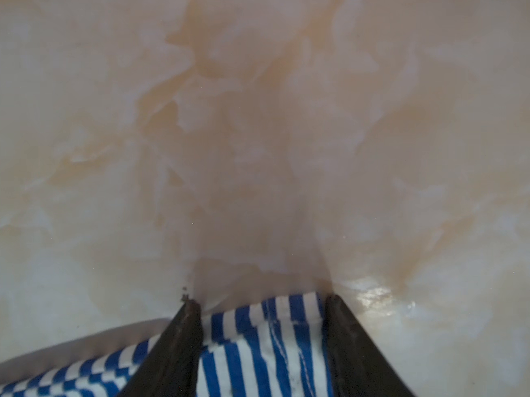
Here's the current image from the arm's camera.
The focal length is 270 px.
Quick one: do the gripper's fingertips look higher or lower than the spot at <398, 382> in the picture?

The gripper's fingertips are higher in the picture.

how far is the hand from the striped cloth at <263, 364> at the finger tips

About 14 millimeters straight-line.

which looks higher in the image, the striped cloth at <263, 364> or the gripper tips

The gripper tips are higher in the image.

